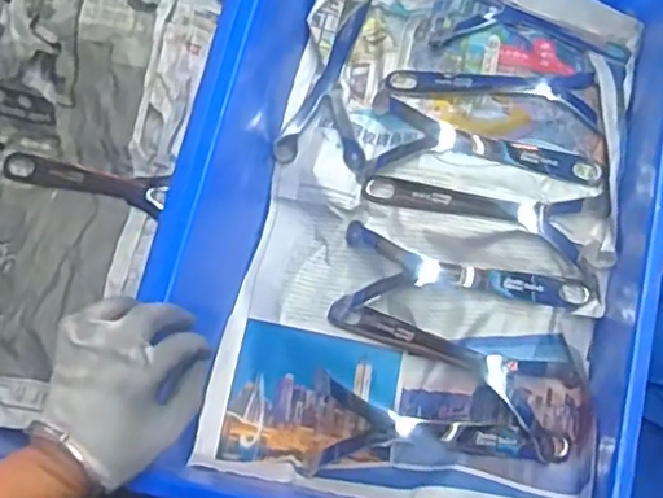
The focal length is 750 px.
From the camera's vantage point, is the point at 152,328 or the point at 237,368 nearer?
the point at 152,328

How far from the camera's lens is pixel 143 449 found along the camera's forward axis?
504 millimetres

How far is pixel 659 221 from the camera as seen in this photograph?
0.516 metres

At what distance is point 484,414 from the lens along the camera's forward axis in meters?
0.632

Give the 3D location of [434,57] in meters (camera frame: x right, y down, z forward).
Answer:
(0.098, -0.179, 0.695)

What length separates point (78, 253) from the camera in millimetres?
681

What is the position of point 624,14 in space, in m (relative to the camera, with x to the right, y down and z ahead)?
(0.283, -0.225, 0.690)

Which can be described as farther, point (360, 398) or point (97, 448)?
point (360, 398)

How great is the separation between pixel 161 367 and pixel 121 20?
0.341m

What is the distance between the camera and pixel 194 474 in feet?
1.968

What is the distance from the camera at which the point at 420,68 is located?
69.7cm

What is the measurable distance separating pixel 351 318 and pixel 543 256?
17.6 centimetres

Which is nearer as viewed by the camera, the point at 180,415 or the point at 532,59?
the point at 180,415

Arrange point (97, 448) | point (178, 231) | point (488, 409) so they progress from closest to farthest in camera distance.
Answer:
point (97, 448)
point (178, 231)
point (488, 409)

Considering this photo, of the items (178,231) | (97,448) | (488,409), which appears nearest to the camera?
(97,448)

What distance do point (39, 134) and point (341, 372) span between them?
0.350 meters

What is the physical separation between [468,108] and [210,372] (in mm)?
324

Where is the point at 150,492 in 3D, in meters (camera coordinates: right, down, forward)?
(-0.118, 0.162, 0.524)

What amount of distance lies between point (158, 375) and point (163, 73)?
29.4 centimetres

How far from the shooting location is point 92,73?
2.319ft

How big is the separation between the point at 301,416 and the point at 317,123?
0.863 ft

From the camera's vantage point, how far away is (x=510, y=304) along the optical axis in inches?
24.88

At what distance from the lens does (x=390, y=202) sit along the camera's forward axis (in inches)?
25.97
